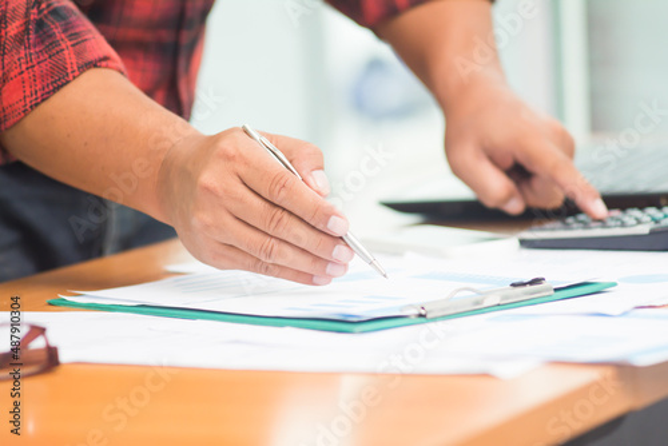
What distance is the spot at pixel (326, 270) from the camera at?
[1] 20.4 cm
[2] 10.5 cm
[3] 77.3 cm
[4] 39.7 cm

3

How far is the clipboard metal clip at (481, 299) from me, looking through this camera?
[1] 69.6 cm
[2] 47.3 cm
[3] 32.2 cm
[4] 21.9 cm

1

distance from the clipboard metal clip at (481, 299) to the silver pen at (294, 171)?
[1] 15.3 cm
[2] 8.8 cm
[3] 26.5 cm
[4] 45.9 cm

1

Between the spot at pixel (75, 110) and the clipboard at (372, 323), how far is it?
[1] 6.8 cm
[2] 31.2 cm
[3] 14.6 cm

2

